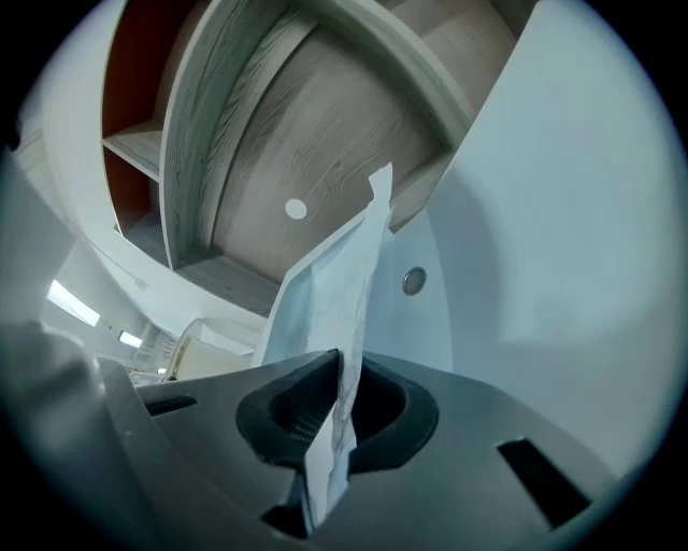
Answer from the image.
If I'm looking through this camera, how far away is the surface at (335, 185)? Looks like 28.9 centimetres.
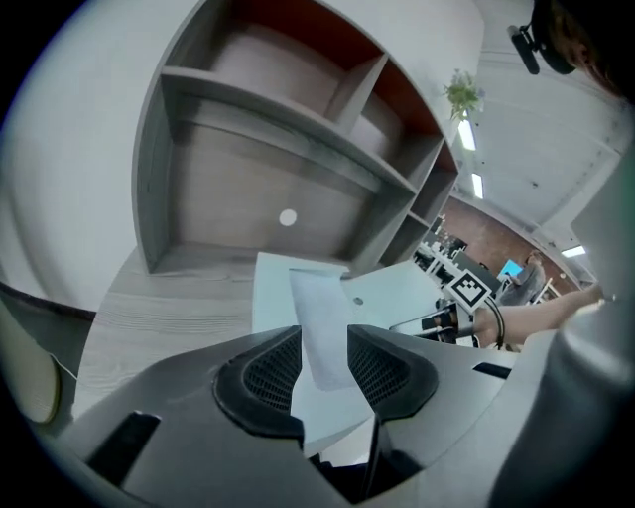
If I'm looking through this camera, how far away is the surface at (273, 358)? Looks like 6.8 centimetres.
